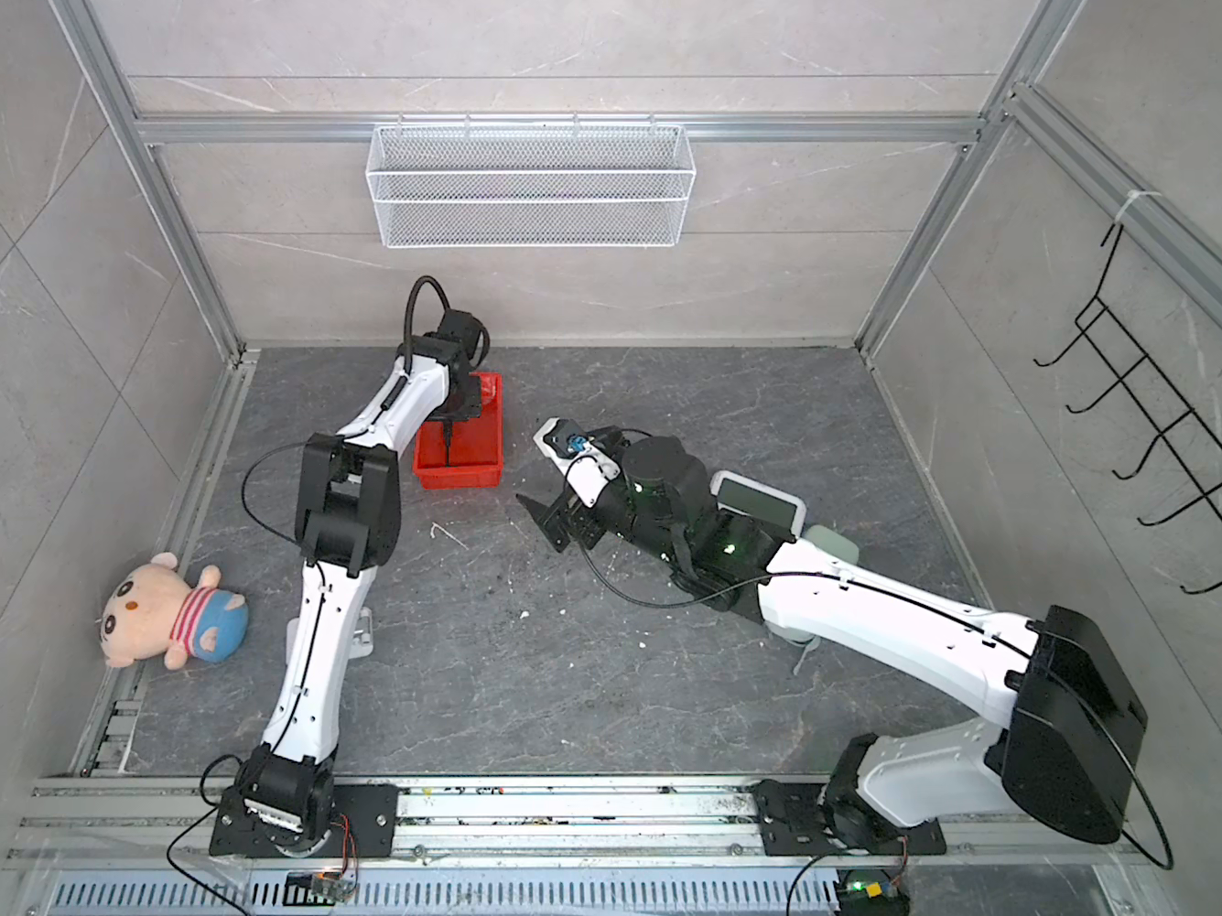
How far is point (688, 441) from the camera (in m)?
1.10
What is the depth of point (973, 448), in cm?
100.0
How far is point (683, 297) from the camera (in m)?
1.20
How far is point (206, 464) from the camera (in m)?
1.10
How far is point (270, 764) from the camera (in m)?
0.65
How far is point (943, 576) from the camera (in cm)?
95.0
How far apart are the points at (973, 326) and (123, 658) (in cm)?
127.7
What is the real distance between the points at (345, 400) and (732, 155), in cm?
73.6
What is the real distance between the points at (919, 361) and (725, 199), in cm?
44.9
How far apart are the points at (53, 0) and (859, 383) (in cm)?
130.1
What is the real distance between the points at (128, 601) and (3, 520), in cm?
17.6
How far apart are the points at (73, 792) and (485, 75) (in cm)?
102.3
